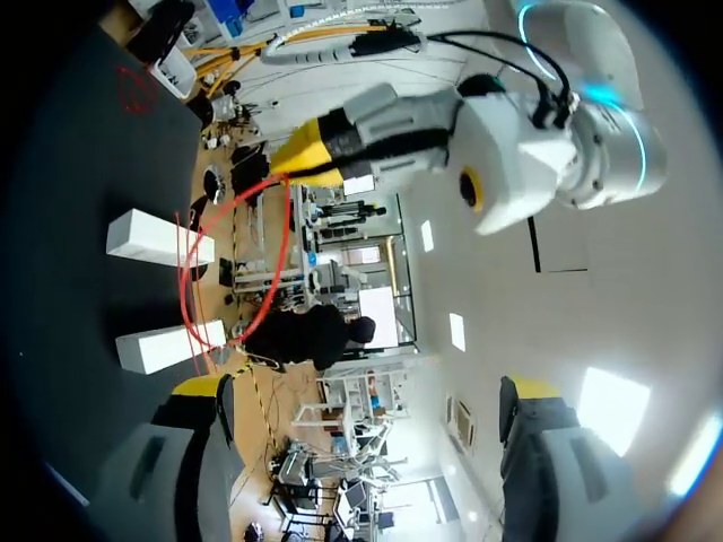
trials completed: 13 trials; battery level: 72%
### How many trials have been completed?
13 trials

### Which has the larger distance to the camera, the tape at [262, 388] or the spot at pixel [552, 212]? Use a full sentence.
Of the tape at [262, 388] and the spot at pixel [552, 212], the one farther from the camera is the tape at [262, 388].

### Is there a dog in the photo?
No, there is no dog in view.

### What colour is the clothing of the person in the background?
Black

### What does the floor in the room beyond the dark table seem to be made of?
Wood or wood-look flooring

